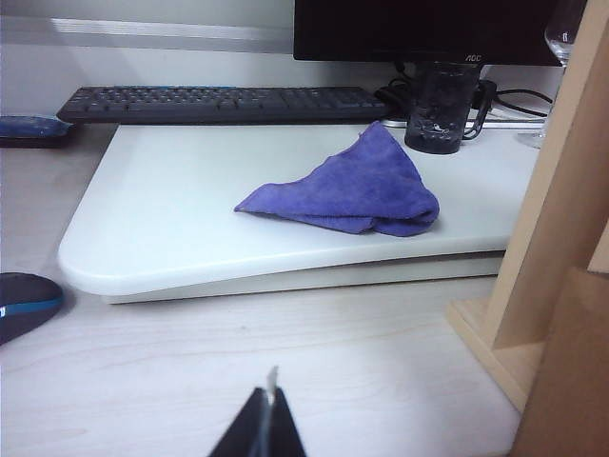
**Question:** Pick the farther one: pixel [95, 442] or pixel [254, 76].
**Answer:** pixel [254, 76]

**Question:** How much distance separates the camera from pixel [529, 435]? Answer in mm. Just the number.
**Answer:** 245

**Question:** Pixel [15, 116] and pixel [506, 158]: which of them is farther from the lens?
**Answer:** pixel [15, 116]

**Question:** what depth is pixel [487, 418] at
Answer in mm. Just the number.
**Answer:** 280

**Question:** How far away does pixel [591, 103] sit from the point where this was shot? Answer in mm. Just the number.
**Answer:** 229

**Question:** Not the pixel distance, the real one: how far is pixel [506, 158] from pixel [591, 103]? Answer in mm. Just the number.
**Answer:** 328

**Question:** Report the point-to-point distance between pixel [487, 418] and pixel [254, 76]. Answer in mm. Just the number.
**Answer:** 602

